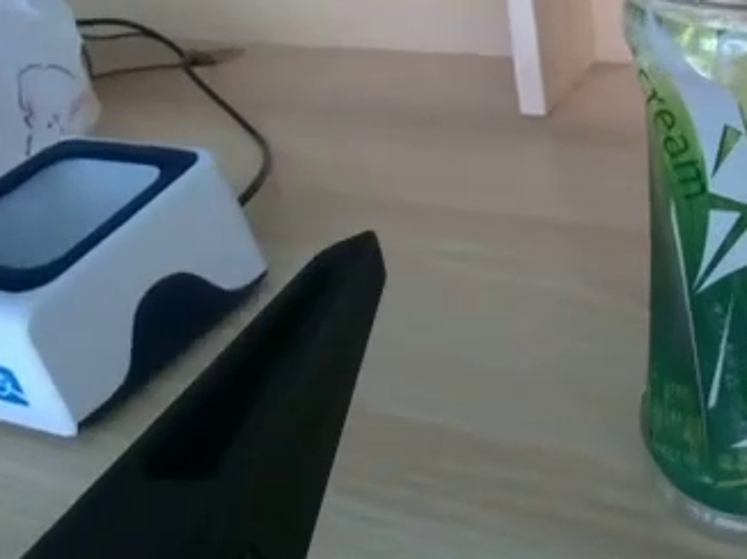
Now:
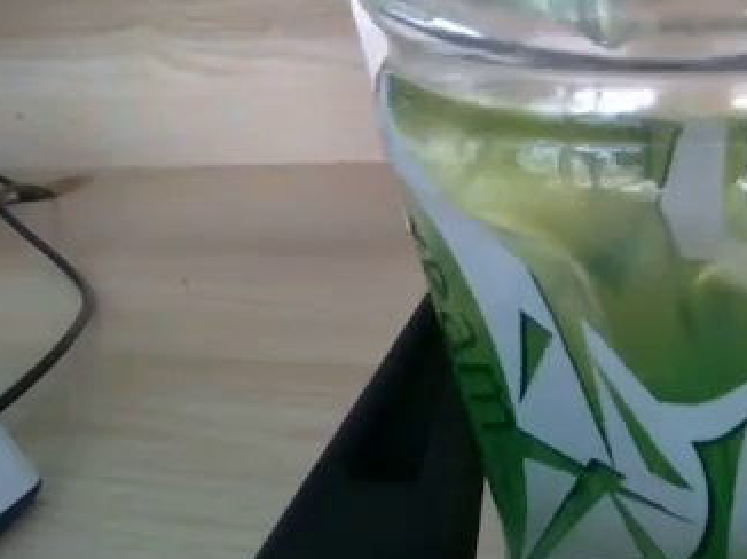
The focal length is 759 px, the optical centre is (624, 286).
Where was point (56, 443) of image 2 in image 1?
[267, 247]
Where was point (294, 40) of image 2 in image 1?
out of view
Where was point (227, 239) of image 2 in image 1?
[371, 110]
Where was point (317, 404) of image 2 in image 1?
[463, 236]
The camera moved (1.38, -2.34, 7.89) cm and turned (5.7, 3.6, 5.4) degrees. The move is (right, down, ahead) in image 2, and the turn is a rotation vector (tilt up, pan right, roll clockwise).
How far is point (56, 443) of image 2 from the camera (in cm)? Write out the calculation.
Same point in image 1: (267, 247)
Lens distortion: small
Corrected for the turn = (267, 247) rotated by (-5.7, -3.6, -5.4) degrees = (208, 360)
Parallax in x = 208 - 56 = 152 px
Pixels from centre = 208 - 624 = -416 px
Depth = (focal length * move right - pixels from centre * move ahead) / parallax = (759 * 1.38 - (-416) * 7.89) / 152 = (1047.42 - (-3282.24)) / 152 = 4329.66 / 152 = 28.5 cm
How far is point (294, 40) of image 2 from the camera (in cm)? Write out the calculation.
Same point in image 1: out of view, so can't triangulate
Depth ~ 47.7 cm
